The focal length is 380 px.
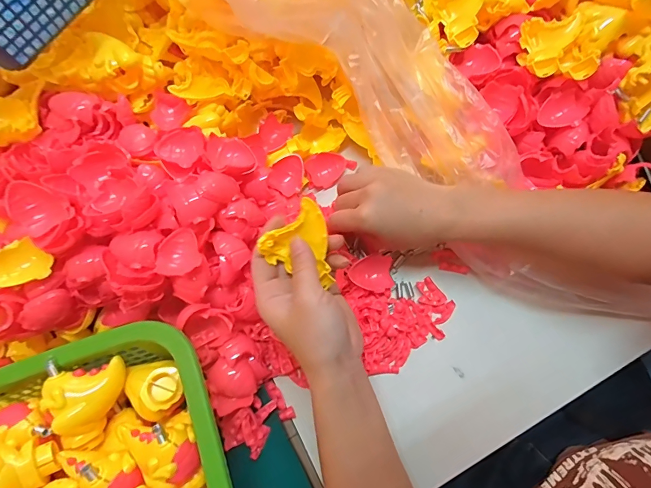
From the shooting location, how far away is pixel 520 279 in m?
0.357

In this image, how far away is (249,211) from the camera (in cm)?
36.9

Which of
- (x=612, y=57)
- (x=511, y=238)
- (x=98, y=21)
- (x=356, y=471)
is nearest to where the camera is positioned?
(x=356, y=471)

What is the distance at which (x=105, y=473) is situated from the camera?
297 mm

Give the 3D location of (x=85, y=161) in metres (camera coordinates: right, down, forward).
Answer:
(-0.216, -0.074, 0.364)

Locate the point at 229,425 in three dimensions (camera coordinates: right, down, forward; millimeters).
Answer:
(-90, 174, 372)

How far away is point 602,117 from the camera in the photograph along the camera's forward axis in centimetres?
34.2

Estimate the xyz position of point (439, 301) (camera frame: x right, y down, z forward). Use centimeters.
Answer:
(11.9, 6.0, 38.4)

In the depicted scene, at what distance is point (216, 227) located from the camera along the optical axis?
0.365 m

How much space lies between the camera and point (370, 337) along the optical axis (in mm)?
373

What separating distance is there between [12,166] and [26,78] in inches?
4.79

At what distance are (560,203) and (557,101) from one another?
0.440ft

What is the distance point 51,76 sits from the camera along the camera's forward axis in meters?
0.396

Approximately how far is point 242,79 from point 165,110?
3.43 inches

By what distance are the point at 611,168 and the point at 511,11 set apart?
19.4 cm

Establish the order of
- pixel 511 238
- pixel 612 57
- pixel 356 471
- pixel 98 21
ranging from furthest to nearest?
1. pixel 98 21
2. pixel 612 57
3. pixel 511 238
4. pixel 356 471

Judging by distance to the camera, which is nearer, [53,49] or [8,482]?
[8,482]

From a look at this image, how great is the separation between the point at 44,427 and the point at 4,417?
0.050 meters

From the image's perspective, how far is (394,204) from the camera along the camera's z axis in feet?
1.082

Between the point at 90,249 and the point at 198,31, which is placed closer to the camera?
the point at 90,249

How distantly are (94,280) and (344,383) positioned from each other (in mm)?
246

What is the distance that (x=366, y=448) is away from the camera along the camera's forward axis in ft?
0.942

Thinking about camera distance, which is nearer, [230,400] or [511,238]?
[511,238]
